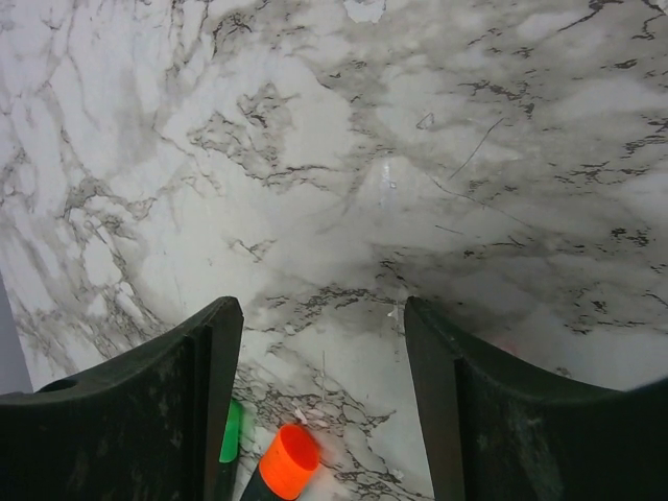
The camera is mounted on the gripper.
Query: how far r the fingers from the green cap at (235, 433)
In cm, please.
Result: 12.9 centimetres.
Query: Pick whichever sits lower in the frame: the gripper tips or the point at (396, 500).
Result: The point at (396, 500).
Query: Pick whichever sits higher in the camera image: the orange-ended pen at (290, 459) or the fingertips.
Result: The fingertips.
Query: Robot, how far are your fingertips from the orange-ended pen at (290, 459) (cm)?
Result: 9.1 centimetres.
